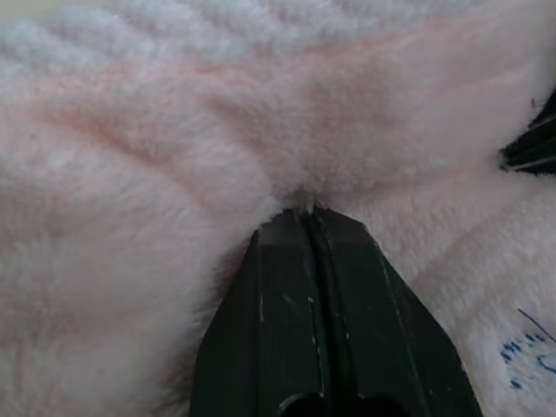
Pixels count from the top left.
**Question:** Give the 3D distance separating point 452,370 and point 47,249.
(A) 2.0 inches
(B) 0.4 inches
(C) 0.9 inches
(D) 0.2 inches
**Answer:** (A) 2.0 inches

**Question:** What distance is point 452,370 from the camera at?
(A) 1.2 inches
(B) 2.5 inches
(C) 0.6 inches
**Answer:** (B) 2.5 inches

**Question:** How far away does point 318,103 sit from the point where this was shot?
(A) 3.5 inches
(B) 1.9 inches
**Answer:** (A) 3.5 inches

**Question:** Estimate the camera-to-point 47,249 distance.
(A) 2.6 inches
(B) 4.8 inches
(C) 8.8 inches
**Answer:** (A) 2.6 inches

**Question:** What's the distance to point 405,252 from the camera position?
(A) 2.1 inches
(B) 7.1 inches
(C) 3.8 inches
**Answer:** (C) 3.8 inches

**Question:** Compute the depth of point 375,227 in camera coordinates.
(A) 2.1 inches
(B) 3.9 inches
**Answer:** (B) 3.9 inches

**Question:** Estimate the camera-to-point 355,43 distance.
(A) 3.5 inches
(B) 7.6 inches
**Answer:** (A) 3.5 inches

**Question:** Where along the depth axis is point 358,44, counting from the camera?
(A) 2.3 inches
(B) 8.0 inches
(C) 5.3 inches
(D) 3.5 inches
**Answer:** (D) 3.5 inches

